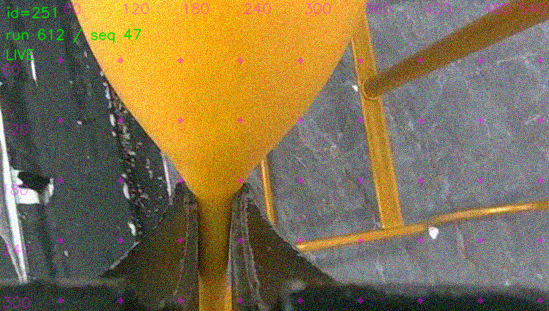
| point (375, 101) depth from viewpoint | 25.6cm. |
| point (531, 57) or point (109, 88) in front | Point (109, 88). |
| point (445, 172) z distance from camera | 31.3cm. |
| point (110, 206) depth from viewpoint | 26.4cm. |
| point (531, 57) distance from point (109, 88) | 27.5cm. |
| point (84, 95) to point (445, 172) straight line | 22.2cm. |
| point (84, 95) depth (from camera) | 27.0cm. |
